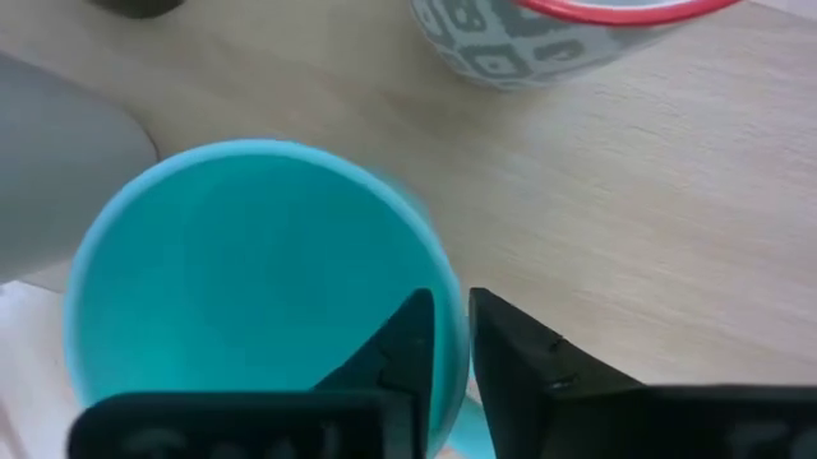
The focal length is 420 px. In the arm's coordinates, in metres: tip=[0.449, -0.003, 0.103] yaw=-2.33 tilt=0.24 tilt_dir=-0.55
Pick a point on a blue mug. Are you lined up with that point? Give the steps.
Blue mug: pixel (243, 281)
Spot straight below the gripper: (450, 302)
Offset right in the image ≈ -0.070 m
Offset up in the image ≈ -0.003 m
Image right, in the arm's axes = (cos(yaw), sin(yaw)) = (cos(-2.33), sin(-2.33)) = (-0.688, -0.725)
Image up, in the arm's axes = (-sin(yaw), cos(yaw)) = (0.725, -0.688)
Move = offset right × image right + offset up × image up = -0.070 × (-0.688, -0.725) + (-0.003) × (0.725, -0.688) = (0.046, 0.053) m
Goal = tip + move = (0.449, -0.003) + (0.046, 0.053) = (0.495, 0.050) m
Length of the move = √(0.046² + 0.053²) = 0.070 m
Lined up (within 0.02 m)? 0.070 ≥ 0.02, so no
